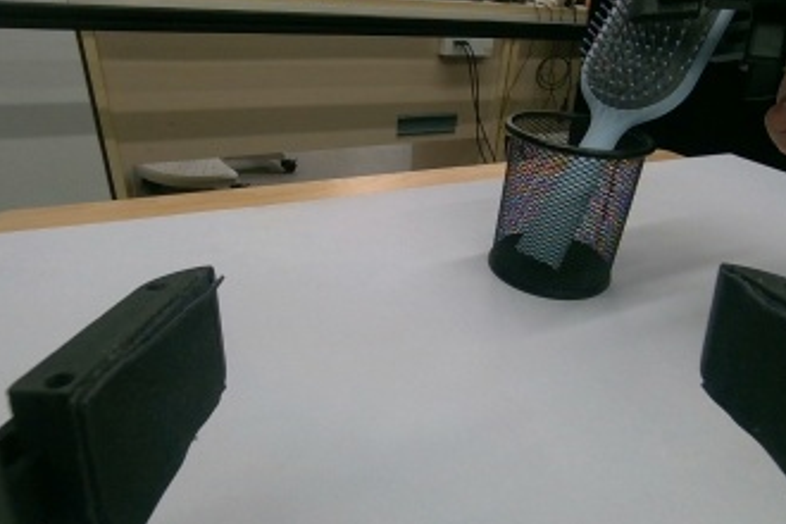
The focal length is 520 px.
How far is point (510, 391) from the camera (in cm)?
25.1
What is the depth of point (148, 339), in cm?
7.3
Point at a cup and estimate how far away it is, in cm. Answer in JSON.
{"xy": [568, 182], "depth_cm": 29.1}
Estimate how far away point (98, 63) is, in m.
1.181
